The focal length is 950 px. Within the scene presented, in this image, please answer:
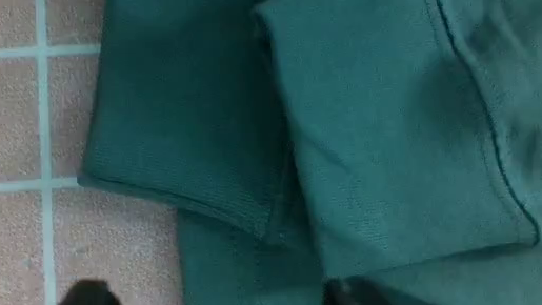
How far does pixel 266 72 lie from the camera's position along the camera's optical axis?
267 millimetres

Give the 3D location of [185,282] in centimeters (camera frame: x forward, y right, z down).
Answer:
(25.6, -2.3, 3.5)

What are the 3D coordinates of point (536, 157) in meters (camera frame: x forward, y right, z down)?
(0.267, 0.072, 0.001)

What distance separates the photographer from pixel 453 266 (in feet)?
0.866

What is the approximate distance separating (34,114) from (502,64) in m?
0.130

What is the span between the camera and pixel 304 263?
26.2cm

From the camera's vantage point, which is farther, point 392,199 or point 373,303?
point 392,199

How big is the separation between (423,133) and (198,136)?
2.39 inches

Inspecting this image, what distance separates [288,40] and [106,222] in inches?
2.77

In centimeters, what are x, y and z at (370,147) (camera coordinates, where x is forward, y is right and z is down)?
(25.4, 2.6, -0.1)

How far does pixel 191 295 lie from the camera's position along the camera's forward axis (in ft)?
0.838

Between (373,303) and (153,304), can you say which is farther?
(153,304)

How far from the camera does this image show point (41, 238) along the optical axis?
0.256m

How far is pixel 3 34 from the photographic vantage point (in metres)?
0.267

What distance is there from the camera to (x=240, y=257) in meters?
0.259

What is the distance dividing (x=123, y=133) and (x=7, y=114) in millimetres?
35

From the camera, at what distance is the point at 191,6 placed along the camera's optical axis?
27.0cm

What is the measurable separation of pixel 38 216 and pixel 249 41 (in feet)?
0.251

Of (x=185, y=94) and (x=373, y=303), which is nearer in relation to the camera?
(x=373, y=303)

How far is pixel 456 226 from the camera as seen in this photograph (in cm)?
25.6

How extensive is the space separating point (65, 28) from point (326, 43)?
0.076m
